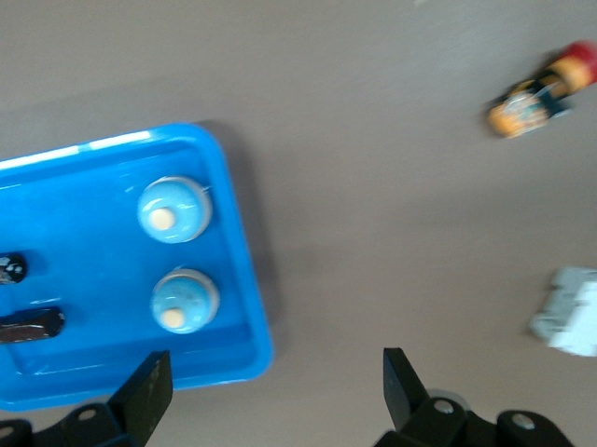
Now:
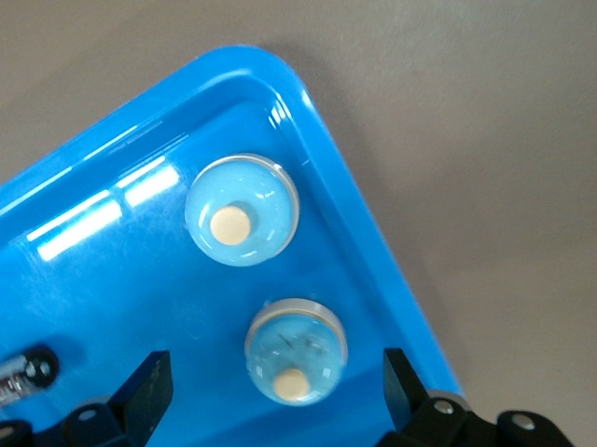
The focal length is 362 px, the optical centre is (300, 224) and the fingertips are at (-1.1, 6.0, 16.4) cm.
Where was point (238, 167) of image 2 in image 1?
[175, 187]
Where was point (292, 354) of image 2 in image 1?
[179, 301]
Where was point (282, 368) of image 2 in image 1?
[171, 307]
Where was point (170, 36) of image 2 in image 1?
[157, 97]
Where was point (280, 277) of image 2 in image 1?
[187, 255]
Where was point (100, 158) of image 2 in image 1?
[95, 155]
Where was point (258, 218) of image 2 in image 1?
[178, 219]
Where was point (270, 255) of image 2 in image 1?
[182, 240]
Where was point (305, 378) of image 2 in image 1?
[183, 317]
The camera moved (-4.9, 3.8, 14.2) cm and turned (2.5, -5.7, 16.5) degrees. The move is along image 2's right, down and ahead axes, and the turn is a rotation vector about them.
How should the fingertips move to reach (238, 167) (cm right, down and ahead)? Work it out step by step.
Same point in image 1: (175, 187)
Lens distortion: small
Corrected for the turn = (175, 187) rotated by (-2.5, 5.7, -16.5) degrees = (211, 234)
Parallax in y = 234 - 167 = 67 px
Pixels from centre = 234 - 224 = 10 px
Depth = (focal length · move down - pixels from centre · move ahead) / parallax = (362 · 3.8 - 10 · 14.2) / 67 = (1375.6 - 142) / 67 = 1233.6 / 67 = 18.4 cm
Right of the camera = (x - centre x) · depth / focal length = (238 - 300) · 18.4 / 362 = -3.2 cm
Down from the camera = (y - centre y) · depth / focal length = (167 - 224) · 18.4 / 362 = -2.9 cm
From the fingertips = (right, down, depth) - fingertips = (-3.2, -2.9, 18.4) - (-1.1, 6.0, 16.4) = (-2.1, -8.9, 2.0) cm
Would closing now pinch that exact spot? no
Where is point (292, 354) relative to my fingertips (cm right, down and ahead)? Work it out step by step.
Same point in image 1: (179, 301)
Lens distortion: small
Corrected for the turn = (179, 301) rotated by (-2.5, 5.7, -16.5) degrees = (245, 341)
Parallax in x = 245 - 292 = -47 px
Pixels from centre = 245 - 300 = -55 px
Depth = (focal length · move right - pixels from centre · move ahead) / parallax = (362 · (-4.9) - (-55) · 14.2) / (-47) = (-1773.8 - (-781)) / (-47) = -992.8 / (-47) = 21.1 cm
Right of the camera = (x - centre x) · depth / focal length = (292 - 300) · 21.1 / 362 = -0.5 cm
Down from the camera = (y - centre y) · depth / focal length = (354 - 224) · 21.1 / 362 = 7.6 cm
From the fingertips = (right, down, depth) - fingertips = (-0.5, 7.6, 21.1) - (-1.1, 6.0, 16.4) = (0.6, 1.6, 4.7) cm
Would closing now pinch that exact spot? no
